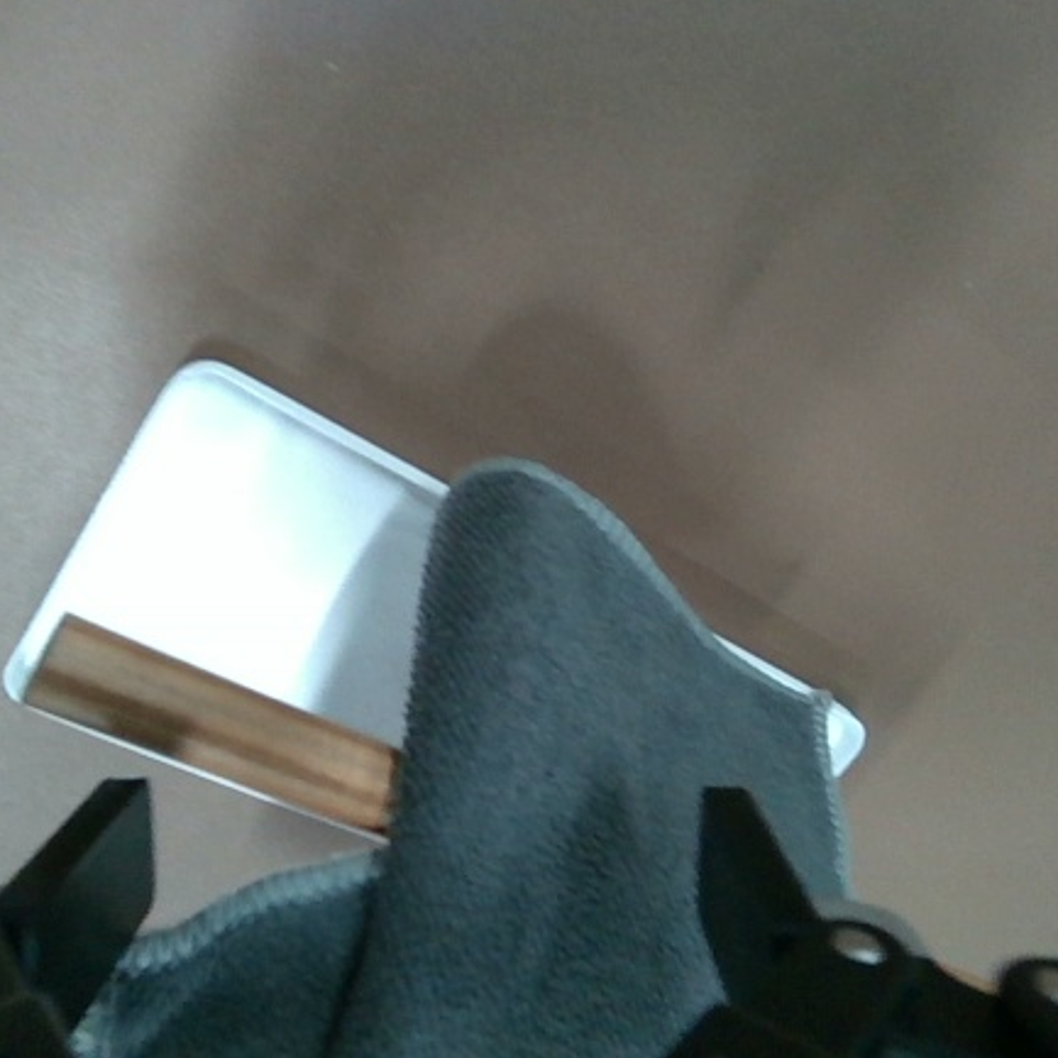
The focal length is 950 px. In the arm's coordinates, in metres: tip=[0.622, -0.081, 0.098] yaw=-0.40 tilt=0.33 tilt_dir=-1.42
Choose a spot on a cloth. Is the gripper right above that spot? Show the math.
Cloth: pixel (565, 795)
Spot straight below the gripper: (427, 842)
Gap right in the image ≈ 0.025 m
Gap up in the image ≈ 0.004 m
Image right, in the arm's axes = (cos(yaw), sin(yaw)) = (cos(-0.40), sin(-0.40)) = (0.921, -0.389)
Image up, in the arm's axes = (-sin(yaw), cos(yaw)) = (0.389, 0.921)
Move = gap right · image right + gap up · image up = 0.025 · (0.921, -0.389) + 0.004 · (0.389, 0.921) = (0.025, -0.006) m
Goal = tip + move = (0.622, -0.081) + (0.025, -0.006) = (0.647, -0.087) m
Distance to move = √(0.025² + (-0.006)²) = 0.026 m
Lined up (within 0.02 m)? 0.026 ≥ 0.02, so no
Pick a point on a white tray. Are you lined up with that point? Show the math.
White tray: pixel (248, 585)
Spot straight below the gripper: (427, 842)
Gap right in the image ≈ -0.035 m
Gap up in the image ≈ 0.006 m
Image right, in the arm's axes = (cos(yaw), sin(yaw)) = (cos(-0.40), sin(-0.40)) = (0.921, -0.389)
Image up, in the arm's axes = (-sin(yaw), cos(yaw)) = (0.389, 0.921)
Move = gap right · image right + gap up · image up = -0.035 · (0.921, -0.389) + 0.006 · (0.389, 0.921) = (-0.030, 0.019) m
Goal = tip + move = (0.622, -0.081) + (-0.030, 0.019) = (0.592, -0.062) m
Distance to move = √((-0.030)² + 0.019²) = 0.036 m
Lined up (within 0.02 m)? 0.036 ≥ 0.02, so no
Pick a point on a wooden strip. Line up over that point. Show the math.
Wooden strip: pixel (213, 726)
Spot straight below the gripper: (427, 842)
Gap right in the image ≈ -0.032 m
Gap up in the image ≈ 0.030 m
Image right, in the arm's axes = (cos(yaw), sin(yaw)) = (cos(-0.40), sin(-0.40)) = (0.921, -0.389)
Image up, in the arm's axes = (-sin(yaw), cos(yaw)) = (0.389, 0.921)
Move = gap right · image right + gap up · image up = -0.032 · (0.921, -0.389) + 0.030 · (0.389, 0.921) = (-0.018, 0.040) m
Goal = tip + move = (0.622, -0.081) + (-0.018, 0.040) = (0.604, -0.041) m
Distance to move = √((-0.018)² + 0.040²) = 0.044 m
Lined up before the move (within 0.02 m)? 0.044 ≥ 0.02, so no
